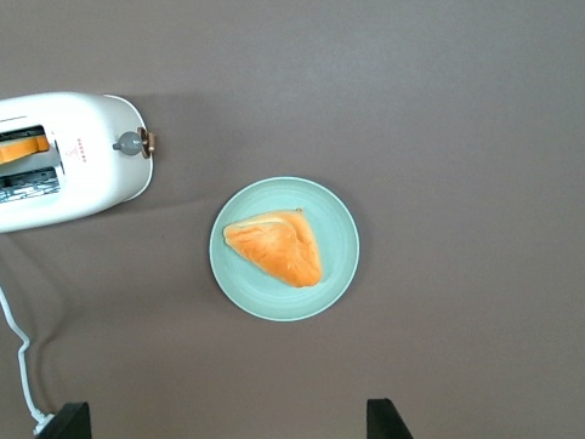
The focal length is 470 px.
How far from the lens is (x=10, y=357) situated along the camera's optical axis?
2.144 ft

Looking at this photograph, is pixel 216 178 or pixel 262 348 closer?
pixel 216 178

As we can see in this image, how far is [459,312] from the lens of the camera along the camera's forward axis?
67.2cm

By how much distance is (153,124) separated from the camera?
60.2 cm

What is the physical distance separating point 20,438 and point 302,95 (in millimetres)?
663

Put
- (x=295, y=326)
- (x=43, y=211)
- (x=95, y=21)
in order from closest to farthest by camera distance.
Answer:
(x=43, y=211)
(x=95, y=21)
(x=295, y=326)

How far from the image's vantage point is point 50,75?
584 millimetres

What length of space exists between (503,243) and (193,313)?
1.443 ft

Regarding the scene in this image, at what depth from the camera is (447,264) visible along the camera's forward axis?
658 mm

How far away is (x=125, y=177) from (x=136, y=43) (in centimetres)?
20.2

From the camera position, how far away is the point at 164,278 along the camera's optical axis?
2.108 ft

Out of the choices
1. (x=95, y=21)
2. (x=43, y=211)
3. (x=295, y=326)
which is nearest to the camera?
(x=43, y=211)

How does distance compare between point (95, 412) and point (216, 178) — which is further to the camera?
point (95, 412)

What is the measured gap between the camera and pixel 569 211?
0.652m

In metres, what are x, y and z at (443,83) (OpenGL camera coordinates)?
(0.191, 0.173, -0.611)

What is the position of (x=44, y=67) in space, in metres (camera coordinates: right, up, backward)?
(-0.318, 0.195, -0.582)

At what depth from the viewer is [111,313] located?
2.128 ft

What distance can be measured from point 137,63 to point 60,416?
21.52 inches

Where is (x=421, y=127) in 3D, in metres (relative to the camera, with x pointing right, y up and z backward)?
(0.167, 0.118, -0.621)

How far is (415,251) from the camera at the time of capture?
652 millimetres

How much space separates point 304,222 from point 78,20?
383 millimetres

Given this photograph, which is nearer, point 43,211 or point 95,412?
point 43,211

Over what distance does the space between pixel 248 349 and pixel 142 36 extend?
44.5cm
